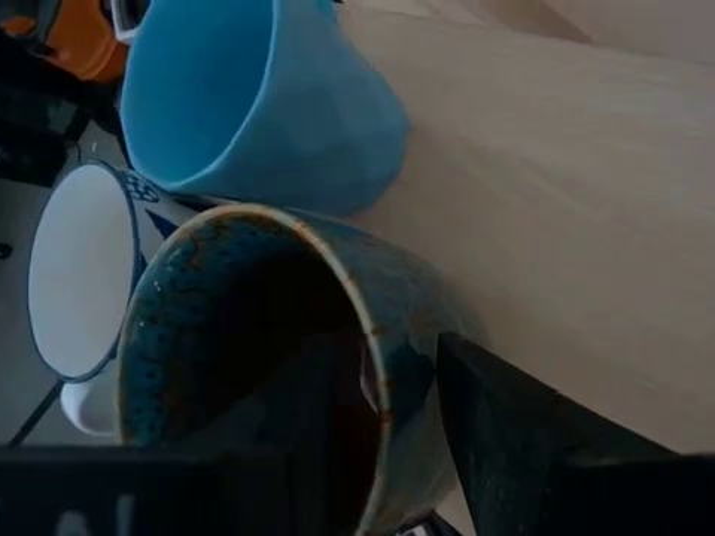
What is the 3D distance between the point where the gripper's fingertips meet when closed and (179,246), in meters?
0.068

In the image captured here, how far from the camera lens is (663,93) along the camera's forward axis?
0.549 ft

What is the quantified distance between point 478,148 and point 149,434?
0.163 metres

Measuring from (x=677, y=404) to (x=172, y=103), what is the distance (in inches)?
8.49

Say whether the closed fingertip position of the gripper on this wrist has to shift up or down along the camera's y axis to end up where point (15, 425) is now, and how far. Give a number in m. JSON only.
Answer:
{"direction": "down", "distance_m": 0.836}

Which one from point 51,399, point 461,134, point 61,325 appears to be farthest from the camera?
point 51,399

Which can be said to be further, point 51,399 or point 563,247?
point 51,399

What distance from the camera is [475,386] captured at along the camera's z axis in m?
0.082

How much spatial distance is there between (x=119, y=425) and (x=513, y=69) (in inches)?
7.64

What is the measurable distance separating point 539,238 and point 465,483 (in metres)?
0.119

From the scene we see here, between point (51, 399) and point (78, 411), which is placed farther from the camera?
point (51, 399)

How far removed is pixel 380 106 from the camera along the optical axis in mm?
206

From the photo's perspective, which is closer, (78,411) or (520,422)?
(520,422)

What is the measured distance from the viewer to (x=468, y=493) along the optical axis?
8.8 cm

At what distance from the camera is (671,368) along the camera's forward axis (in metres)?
0.156

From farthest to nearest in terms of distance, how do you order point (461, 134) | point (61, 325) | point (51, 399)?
1. point (51, 399)
2. point (461, 134)
3. point (61, 325)

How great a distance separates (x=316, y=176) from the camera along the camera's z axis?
0.629 ft

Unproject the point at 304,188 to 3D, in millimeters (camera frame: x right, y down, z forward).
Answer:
(-21, -32, 194)

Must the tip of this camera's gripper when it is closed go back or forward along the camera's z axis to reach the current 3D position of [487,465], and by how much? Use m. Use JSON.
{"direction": "back", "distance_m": 0.030}

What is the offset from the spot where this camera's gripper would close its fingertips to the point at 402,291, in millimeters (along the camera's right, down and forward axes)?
(2, -15, 6)

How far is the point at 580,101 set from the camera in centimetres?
18.3

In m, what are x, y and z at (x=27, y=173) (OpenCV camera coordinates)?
(-1.800, -0.516, 2.595)

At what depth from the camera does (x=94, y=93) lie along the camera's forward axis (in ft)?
8.108

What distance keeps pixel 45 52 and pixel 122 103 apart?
230.2 cm

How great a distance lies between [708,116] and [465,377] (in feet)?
0.456

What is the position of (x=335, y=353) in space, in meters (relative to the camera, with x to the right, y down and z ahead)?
(-0.004, 0.017, 0.094)

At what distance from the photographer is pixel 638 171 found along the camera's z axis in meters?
0.169
